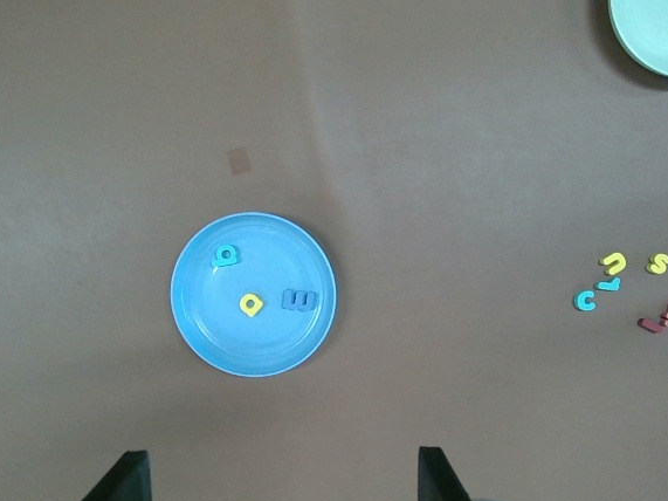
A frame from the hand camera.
Right now, the blue plate seen at (253, 283) is 40.5 centimeters from the gripper tips.
